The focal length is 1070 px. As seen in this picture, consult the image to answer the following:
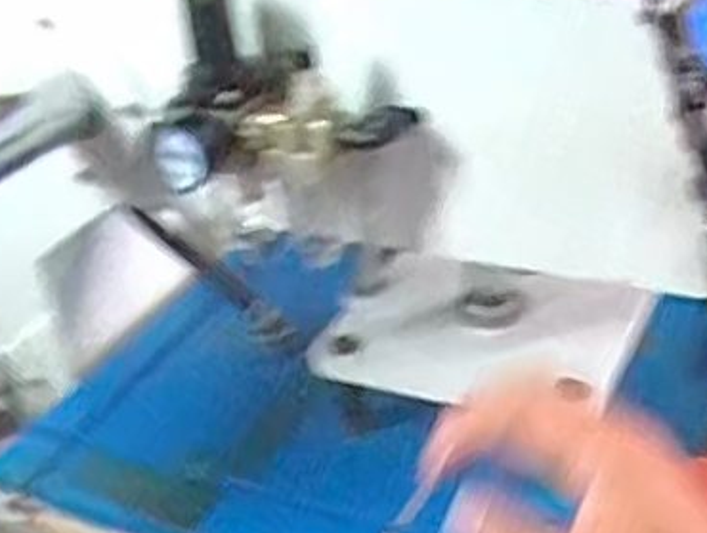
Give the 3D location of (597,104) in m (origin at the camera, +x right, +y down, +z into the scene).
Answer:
(0.121, -0.080, 0.523)

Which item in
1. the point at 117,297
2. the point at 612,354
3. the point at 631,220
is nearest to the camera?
the point at 631,220

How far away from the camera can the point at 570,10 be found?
0.503 metres

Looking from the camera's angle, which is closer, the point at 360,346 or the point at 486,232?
the point at 486,232

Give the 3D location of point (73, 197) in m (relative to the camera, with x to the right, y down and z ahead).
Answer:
(-0.215, -0.053, 0.832)

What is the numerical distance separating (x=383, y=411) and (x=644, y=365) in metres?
0.176

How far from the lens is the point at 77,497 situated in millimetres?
719

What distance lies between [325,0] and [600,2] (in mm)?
153

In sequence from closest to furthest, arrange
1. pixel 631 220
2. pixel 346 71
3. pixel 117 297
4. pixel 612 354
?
pixel 631 220 < pixel 346 71 < pixel 612 354 < pixel 117 297

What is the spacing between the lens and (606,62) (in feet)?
1.660

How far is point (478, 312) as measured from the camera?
28.03 inches

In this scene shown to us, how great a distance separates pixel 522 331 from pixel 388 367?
0.094 metres

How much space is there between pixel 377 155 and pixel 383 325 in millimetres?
150

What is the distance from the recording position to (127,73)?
0.657m

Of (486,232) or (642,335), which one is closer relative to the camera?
(486,232)

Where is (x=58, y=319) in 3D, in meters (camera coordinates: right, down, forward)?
(-0.231, 0.042, 0.853)

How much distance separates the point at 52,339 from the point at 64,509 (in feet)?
0.593

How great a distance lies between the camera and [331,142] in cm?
56.5

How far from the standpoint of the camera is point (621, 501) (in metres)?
0.378

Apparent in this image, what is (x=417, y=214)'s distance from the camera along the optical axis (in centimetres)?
61.3

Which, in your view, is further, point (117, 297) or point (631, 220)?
point (117, 297)

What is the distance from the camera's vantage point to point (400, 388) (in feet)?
2.210

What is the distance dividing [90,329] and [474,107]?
418 mm
